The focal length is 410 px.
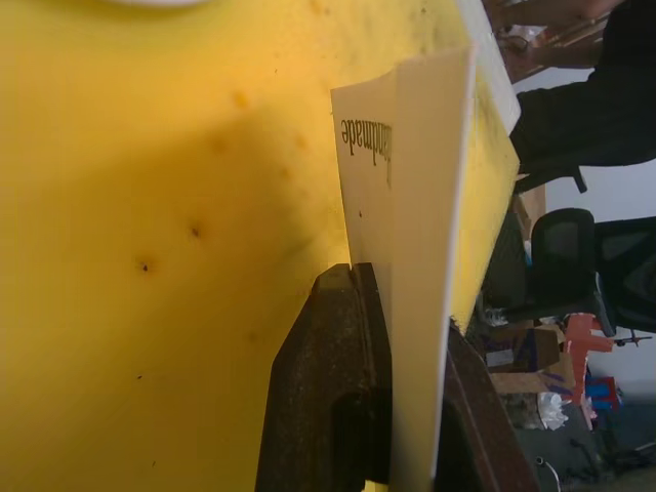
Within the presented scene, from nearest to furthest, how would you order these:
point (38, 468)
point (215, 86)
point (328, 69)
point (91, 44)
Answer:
point (38, 468), point (91, 44), point (215, 86), point (328, 69)

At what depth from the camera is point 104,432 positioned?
73 mm

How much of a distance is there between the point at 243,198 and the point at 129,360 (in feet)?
0.166

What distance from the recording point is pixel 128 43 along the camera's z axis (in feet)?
0.310

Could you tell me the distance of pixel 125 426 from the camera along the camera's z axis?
7.6 centimetres

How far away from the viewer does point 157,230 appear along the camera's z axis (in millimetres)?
90

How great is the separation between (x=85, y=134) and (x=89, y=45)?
0.021 meters

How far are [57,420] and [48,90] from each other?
0.062 m

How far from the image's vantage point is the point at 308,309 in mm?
78

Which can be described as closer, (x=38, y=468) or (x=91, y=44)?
(x=38, y=468)

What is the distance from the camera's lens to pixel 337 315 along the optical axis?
0.233 ft

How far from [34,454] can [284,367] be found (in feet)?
0.143

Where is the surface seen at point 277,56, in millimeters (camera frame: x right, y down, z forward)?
(-17, -64, 139)

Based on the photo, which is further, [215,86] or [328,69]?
[328,69]

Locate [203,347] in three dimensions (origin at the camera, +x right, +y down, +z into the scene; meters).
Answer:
(-0.028, 0.024, 0.092)

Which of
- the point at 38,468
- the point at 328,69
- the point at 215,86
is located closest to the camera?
the point at 38,468

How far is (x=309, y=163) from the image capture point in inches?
5.43

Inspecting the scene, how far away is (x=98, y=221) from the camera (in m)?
0.081

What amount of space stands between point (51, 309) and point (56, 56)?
0.167ft

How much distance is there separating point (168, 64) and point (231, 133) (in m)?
0.023

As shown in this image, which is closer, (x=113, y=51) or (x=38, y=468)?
(x=38, y=468)

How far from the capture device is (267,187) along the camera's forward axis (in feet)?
0.392

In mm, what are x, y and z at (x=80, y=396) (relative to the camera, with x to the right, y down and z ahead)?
(-44, 28, 71)
